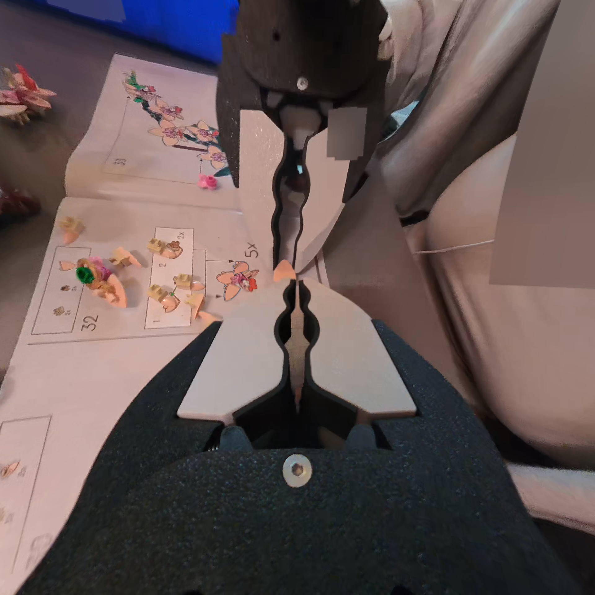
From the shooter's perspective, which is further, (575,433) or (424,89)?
(424,89)

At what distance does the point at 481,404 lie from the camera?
0.691ft

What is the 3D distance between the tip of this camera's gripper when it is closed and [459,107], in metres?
0.244

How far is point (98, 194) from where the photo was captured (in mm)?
170

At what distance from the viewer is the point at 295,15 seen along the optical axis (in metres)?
0.122

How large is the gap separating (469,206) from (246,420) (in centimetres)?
22.4

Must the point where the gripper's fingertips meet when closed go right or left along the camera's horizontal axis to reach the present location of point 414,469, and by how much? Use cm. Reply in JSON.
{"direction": "right", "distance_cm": 2.3}

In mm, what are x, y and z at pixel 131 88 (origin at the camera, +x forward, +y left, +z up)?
(231, 153, 193)

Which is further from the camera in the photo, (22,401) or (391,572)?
(22,401)

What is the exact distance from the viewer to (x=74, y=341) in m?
0.133

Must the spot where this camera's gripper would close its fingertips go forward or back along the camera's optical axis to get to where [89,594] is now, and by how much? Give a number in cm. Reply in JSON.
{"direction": "back", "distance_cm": 10.7}

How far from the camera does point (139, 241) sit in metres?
0.167

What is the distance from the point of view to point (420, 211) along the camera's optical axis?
374 mm

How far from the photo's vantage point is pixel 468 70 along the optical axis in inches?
8.59

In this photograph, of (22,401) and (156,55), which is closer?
(22,401)

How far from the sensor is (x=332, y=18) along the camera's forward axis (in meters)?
0.122

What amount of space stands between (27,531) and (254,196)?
0.601 feet

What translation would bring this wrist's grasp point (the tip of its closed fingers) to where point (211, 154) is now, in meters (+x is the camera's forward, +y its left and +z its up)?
(0.076, 0.076, 0.117)

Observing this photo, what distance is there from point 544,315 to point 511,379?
4.7 centimetres

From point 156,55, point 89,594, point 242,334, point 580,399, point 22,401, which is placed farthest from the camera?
point 156,55

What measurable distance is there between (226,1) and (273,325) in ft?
1.028

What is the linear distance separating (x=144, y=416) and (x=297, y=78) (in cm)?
16.4

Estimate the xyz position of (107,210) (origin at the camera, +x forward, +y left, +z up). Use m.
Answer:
(0.170, 0.130, 0.059)

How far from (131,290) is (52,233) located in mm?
61

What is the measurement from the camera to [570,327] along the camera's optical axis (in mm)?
141

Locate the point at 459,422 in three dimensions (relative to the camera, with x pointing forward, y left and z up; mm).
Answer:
(62, -40, -31)

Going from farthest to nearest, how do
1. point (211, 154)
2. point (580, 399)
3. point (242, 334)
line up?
point (211, 154), point (580, 399), point (242, 334)
